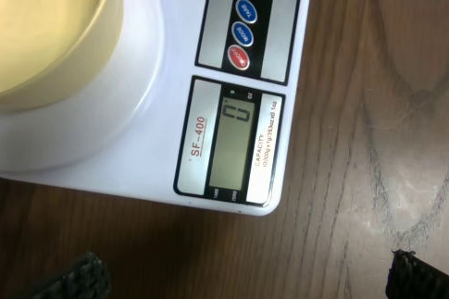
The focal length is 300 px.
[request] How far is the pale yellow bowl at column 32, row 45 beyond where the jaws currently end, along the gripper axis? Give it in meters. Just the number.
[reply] 0.092
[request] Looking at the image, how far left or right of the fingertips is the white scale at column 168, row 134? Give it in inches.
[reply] left: 1.7
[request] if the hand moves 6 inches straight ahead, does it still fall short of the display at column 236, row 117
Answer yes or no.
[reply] no
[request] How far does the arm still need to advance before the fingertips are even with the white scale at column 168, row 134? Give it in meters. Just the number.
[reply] 0.087
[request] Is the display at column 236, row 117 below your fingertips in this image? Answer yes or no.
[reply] no
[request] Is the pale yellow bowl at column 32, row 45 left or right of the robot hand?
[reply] left
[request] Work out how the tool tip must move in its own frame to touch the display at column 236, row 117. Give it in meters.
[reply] left: 0.007, then up: 0.021, then forward: 0.099
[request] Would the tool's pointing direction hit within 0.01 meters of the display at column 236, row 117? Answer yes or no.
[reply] no
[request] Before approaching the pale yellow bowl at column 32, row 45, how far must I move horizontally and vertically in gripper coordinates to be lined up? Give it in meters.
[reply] left: 0.110, then up: 0.061
